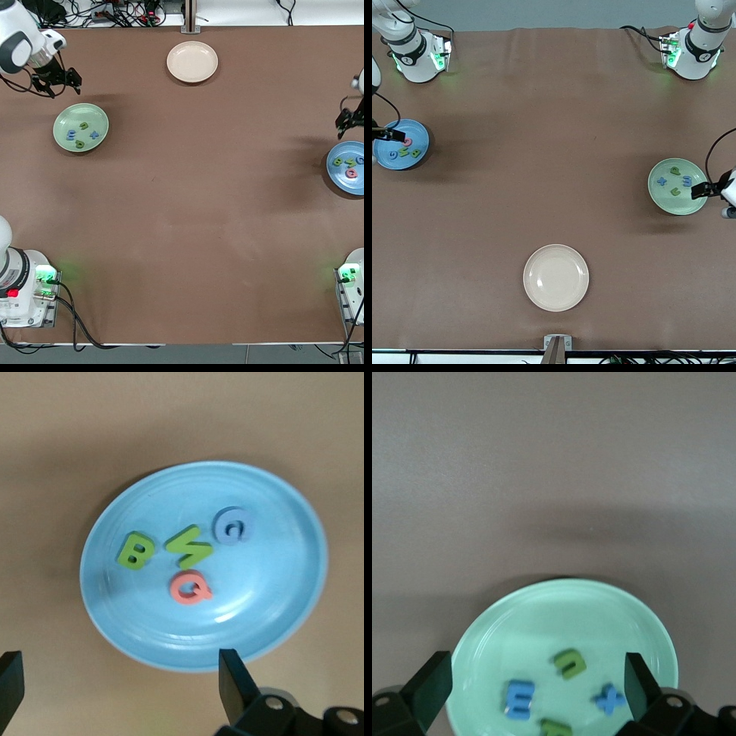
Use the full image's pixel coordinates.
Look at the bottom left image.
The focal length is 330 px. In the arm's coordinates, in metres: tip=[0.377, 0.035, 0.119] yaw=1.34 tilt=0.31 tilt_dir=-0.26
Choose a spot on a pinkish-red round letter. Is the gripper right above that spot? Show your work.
Pinkish-red round letter: pixel (190, 587)
Spot straight below the gripper: (128, 550)
Error right in the image ≈ 0.052 m
Error up in the image ≈ -0.038 m
Image right, in the arm's axes = (cos(yaw), sin(yaw)) = (cos(1.34), sin(1.34)) = (0.229, 0.973)
Image up, in the arm's axes = (-sin(yaw), cos(yaw)) = (-0.973, 0.229)
Move = error right × image right + error up × image up = 0.052 × (0.229, 0.973) + (-0.038) × (-0.973, 0.229) = (0.049, 0.042) m
Target = tip + move = (0.377, 0.035) + (0.049, 0.042) = (0.426, 0.077) m
Distance to move = √(0.049² + 0.042²) = 0.065 m
Lined up (within 0.02 m)? 0.065 ≥ 0.02, so no
